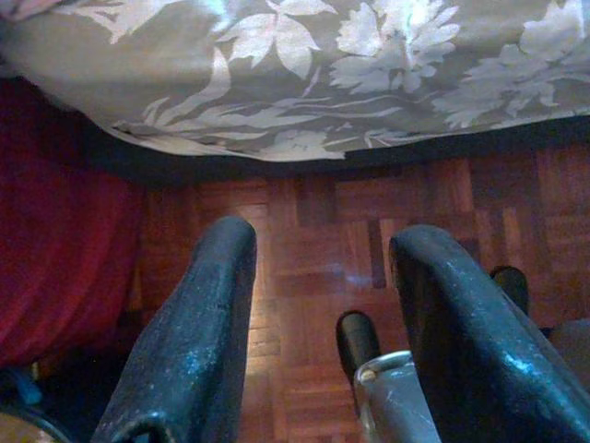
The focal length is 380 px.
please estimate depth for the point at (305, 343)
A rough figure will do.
0.68 metres

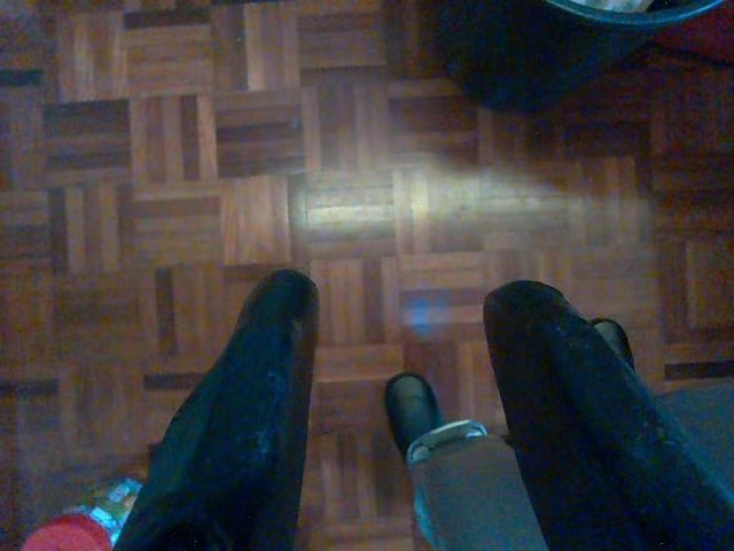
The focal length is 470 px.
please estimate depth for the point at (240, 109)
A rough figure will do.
0.67 metres

